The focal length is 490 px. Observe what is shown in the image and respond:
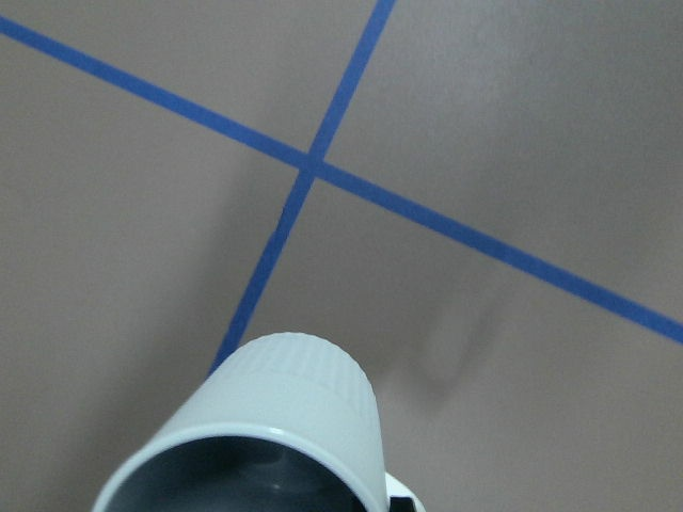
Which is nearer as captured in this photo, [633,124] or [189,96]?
[633,124]

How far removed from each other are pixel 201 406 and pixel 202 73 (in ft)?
0.768

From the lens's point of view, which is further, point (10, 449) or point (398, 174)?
point (10, 449)

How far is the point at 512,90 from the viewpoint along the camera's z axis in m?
0.278

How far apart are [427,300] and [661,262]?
0.128m

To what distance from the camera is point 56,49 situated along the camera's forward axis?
0.306 metres

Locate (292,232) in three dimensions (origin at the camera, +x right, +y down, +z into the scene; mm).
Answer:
(-29, -13, 291)

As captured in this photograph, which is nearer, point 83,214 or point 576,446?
point 576,446

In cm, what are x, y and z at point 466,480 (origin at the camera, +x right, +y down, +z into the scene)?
(7.1, 12.9, 28.1)

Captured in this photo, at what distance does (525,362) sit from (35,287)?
29.9cm

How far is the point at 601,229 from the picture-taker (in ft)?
0.895

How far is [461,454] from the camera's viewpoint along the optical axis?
28.1 centimetres

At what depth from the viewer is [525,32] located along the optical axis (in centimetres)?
27.7

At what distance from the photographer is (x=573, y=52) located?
0.274 metres

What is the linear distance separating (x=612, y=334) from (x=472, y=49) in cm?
17.7

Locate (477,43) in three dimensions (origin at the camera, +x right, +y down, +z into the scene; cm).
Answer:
(7.6, -12.0, 27.9)

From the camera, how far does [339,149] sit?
28.8 cm

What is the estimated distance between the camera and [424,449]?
0.930 feet

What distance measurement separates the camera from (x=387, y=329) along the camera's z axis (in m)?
0.285

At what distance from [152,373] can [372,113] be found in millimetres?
205

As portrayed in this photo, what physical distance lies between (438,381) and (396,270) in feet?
0.222
